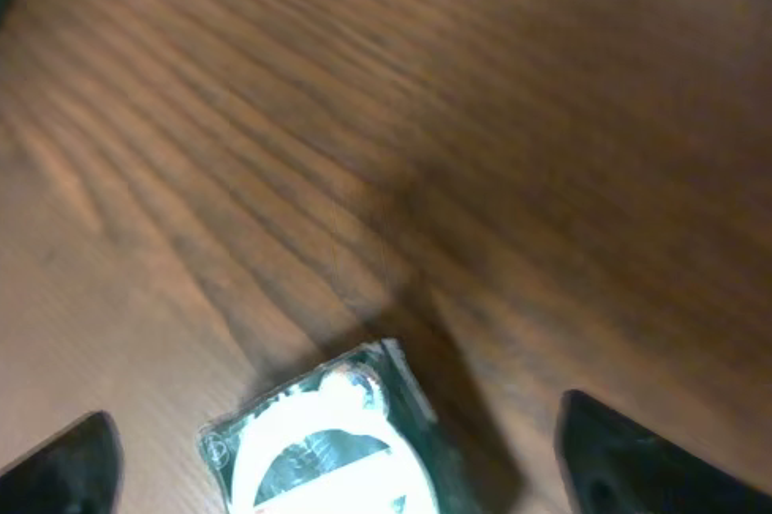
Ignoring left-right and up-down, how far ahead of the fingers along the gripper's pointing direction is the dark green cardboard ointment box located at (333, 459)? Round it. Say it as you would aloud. three centimetres
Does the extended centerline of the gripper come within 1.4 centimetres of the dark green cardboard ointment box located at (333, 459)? no
